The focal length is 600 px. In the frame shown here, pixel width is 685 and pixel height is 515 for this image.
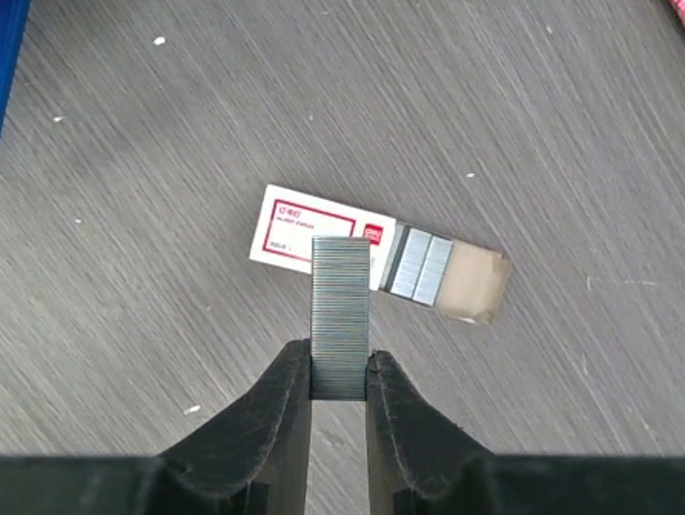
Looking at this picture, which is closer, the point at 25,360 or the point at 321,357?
the point at 321,357

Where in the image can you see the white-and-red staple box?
(378, 254)

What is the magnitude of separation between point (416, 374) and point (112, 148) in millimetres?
197

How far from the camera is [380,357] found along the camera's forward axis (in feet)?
0.43

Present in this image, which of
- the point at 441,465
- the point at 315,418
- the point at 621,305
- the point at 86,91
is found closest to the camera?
the point at 441,465

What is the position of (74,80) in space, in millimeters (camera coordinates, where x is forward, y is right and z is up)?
(294, -129, 85)

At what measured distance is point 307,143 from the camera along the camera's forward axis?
0.32 m

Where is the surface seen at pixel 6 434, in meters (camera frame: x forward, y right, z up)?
(0.298, -0.169, -0.089)

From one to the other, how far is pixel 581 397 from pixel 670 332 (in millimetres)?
68

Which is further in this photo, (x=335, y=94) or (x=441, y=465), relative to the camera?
(x=335, y=94)

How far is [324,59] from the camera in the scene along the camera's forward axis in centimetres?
31.4

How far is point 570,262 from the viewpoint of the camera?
13.52 inches

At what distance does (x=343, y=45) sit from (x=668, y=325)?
25.1cm

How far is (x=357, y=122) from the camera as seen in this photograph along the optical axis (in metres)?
0.32

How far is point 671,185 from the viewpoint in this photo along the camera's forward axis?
1.153 ft

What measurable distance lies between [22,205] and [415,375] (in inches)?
8.65

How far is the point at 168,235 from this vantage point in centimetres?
30.6

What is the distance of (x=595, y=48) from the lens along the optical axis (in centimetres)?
33.8
